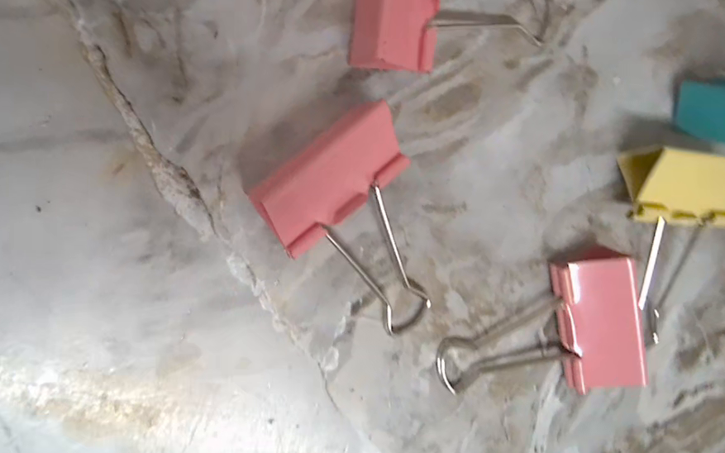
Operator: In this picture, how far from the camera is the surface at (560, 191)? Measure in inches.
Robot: Estimated at 9.5 in.
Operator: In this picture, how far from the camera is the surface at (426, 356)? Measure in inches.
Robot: Estimated at 8.9 in.
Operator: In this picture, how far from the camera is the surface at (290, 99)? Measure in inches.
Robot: Estimated at 7.3 in.
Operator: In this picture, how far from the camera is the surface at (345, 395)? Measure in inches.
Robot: Estimated at 8.4 in.
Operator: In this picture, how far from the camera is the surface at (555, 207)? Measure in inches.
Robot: Estimated at 9.5 in.
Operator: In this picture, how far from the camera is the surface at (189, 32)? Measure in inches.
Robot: Estimated at 6.6 in.
